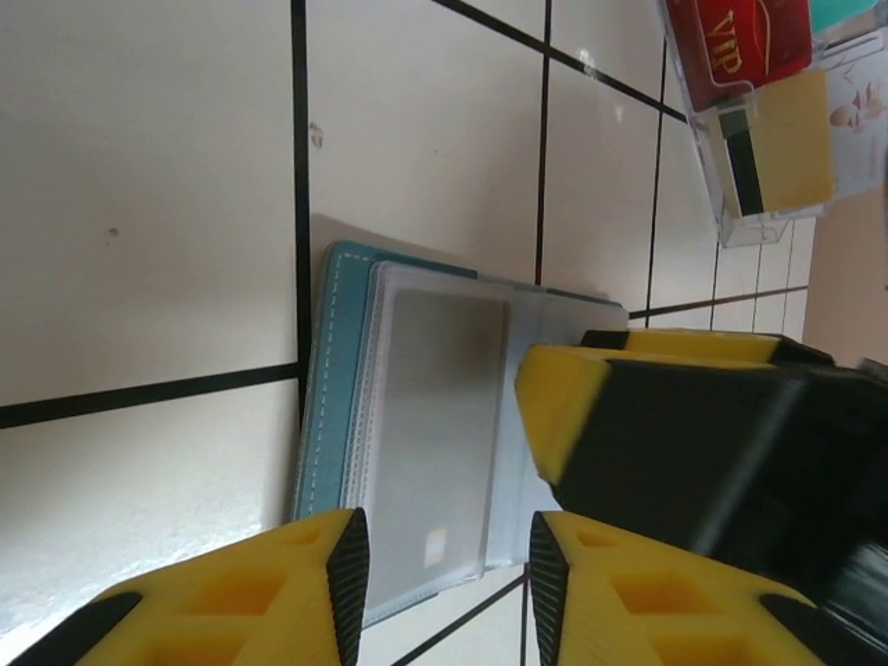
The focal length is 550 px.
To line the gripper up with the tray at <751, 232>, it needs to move 19.0 centimetres to the right.
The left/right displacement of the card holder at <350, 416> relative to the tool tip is 2.4 centimetres to the left.
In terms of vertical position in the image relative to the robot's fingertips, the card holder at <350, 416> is further up.
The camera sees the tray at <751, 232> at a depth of 34.0 centimetres.
